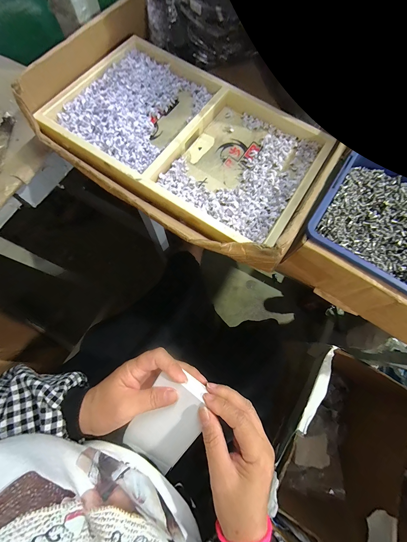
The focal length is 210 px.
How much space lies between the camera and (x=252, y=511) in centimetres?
18.7

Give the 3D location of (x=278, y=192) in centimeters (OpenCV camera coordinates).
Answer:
(9.0, -9.5, 25.8)

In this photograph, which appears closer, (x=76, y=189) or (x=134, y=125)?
(x=134, y=125)

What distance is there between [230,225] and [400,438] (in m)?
0.74

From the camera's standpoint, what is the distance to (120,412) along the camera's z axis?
0.21 m

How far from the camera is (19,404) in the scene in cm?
21.2

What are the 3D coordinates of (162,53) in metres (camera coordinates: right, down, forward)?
(-0.058, -0.307, 0.303)

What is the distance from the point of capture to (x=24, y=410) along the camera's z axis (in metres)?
0.21

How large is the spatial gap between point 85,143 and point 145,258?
1088 millimetres

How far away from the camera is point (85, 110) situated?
0.27 m

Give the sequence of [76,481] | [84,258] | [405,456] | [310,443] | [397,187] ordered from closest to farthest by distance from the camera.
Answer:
[76,481] → [397,187] → [405,456] → [310,443] → [84,258]

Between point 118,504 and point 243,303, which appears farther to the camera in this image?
point 243,303

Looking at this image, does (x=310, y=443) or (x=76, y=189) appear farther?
(x=76, y=189)

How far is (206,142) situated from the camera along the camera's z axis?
28.6 centimetres

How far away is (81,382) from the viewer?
25.7cm

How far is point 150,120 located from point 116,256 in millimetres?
1094

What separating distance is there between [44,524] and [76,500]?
0.070 ft

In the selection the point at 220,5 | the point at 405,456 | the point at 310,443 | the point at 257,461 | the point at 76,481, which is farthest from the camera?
the point at 310,443

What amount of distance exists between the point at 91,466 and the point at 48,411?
2.65 inches

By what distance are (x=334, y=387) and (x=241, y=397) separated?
2.569ft

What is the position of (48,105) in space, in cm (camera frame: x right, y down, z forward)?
(-19.2, -20.5, 26.6)

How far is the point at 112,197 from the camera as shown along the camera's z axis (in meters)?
1.15

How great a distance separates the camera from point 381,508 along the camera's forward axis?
507 millimetres
